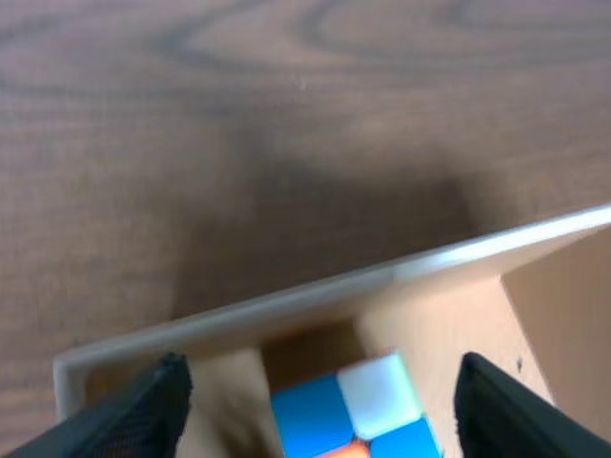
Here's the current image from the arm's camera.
**Question:** How much approach distance remains between the fingertips and the multicolour cube?
**Answer:** 1.1 in

**Question:** so is the multicolour cube left of the tool tip or what
(yes/no)
**Answer:** No

**Question:** Would the jaws have to travel up or down in the wrist-cam image to be aimed directly at the multicolour cube?
**Answer:** Down

